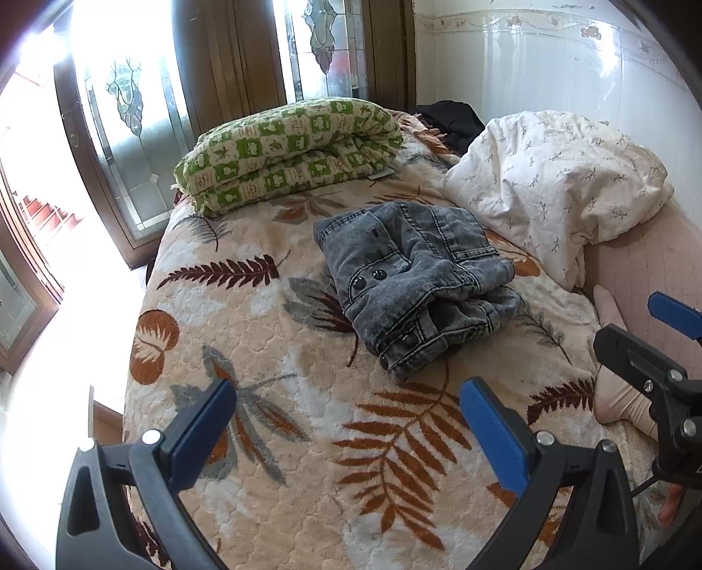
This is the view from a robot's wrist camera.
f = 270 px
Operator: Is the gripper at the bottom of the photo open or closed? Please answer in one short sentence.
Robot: The gripper is open.
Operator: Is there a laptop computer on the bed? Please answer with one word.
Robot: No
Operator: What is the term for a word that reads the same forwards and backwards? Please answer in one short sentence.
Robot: Such a word is called a palindrome.
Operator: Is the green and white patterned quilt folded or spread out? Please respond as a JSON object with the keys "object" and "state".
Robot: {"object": "green and white patterned quilt", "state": "folded"}
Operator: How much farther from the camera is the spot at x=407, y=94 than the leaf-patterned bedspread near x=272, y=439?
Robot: 72.6cm
